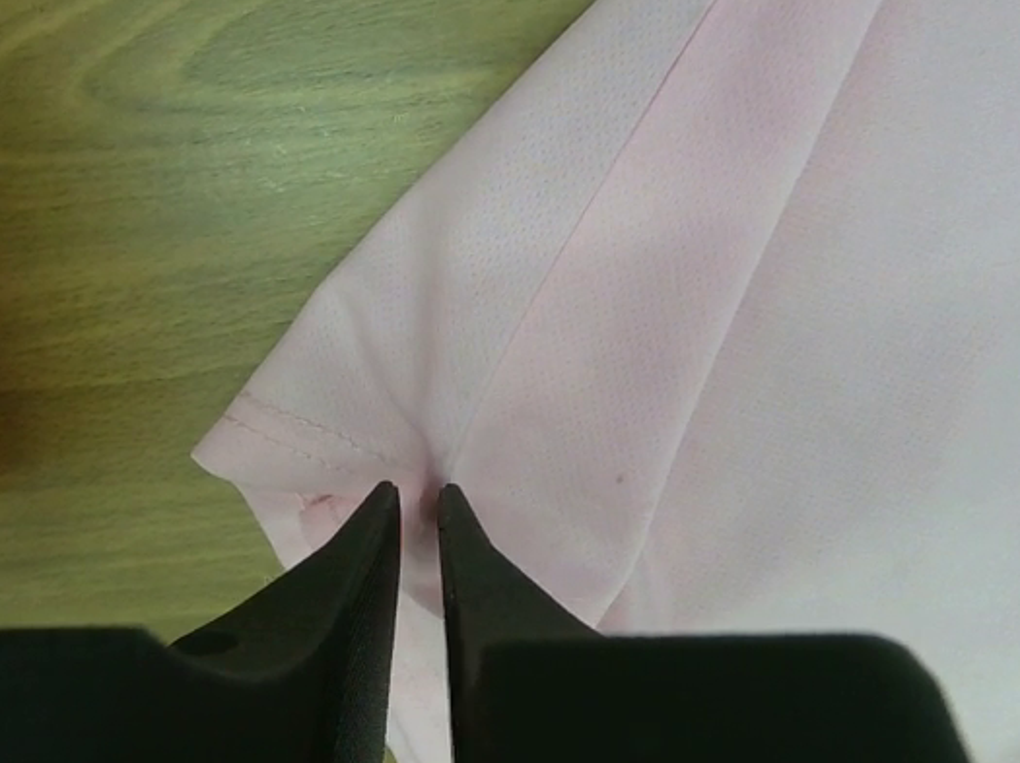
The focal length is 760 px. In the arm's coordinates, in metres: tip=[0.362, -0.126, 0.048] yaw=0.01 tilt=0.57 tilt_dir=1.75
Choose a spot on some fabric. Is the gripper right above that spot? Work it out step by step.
Fabric: pixel (712, 313)
Where the gripper would land: (429, 459)
Gap right in the image: about 0.058 m
Gap up in the image: about 0.033 m
Image right, in the arm's axes = (cos(yaw), sin(yaw)) = (cos(0.01), sin(0.01)) = (1.000, 0.010)
Image up, in the arm's axes = (-sin(yaw), cos(yaw)) = (-0.010, 1.000)
Move = gap right * image right + gap up * image up = 0.058 * (1.000, 0.010) + 0.033 * (-0.010, 1.000) = (0.058, 0.034) m
Target = tip + move = (0.362, -0.126) + (0.058, 0.034) = (0.420, -0.092) m
Length of the move = sqrt(0.058^2 + 0.034^2) = 0.067 m
Lined up (within 0.02 m)? 0.067 >= 0.02, so no
